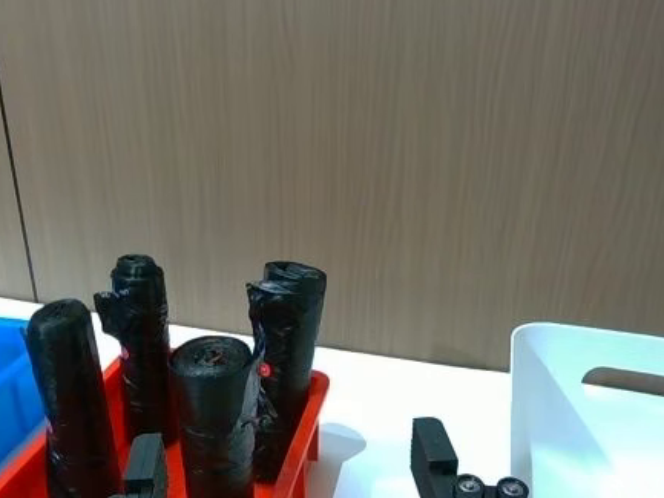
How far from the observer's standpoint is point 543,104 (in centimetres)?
53.3

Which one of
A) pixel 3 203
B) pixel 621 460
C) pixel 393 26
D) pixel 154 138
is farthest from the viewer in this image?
pixel 3 203

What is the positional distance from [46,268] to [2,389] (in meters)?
0.291

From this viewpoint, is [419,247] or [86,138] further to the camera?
[86,138]

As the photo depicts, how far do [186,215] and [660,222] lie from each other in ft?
1.483

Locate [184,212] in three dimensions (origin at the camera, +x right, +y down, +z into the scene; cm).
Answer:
(-16.1, -4.0, 64.7)

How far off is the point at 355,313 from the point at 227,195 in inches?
7.20

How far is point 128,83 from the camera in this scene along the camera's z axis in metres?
0.611

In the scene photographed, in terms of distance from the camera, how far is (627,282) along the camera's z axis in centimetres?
56.9

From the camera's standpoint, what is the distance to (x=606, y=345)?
0.465 meters

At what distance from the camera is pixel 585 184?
0.548 m

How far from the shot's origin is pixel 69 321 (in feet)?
1.151

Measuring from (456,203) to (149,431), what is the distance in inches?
13.41

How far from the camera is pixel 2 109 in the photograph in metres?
0.655

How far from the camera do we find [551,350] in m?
0.472

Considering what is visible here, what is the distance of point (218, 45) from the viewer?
1.891 ft

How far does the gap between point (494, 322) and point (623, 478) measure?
18.0cm

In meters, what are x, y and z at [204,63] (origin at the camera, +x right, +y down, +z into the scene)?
(-0.126, -0.183, 0.586)

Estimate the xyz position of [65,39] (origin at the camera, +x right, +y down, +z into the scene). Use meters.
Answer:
(-0.280, -0.221, 0.610)

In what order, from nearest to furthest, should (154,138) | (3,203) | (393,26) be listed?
1. (393,26)
2. (154,138)
3. (3,203)

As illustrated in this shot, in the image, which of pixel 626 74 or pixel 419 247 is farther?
pixel 419 247

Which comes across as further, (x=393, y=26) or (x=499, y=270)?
(x=499, y=270)

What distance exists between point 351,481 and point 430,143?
0.994ft
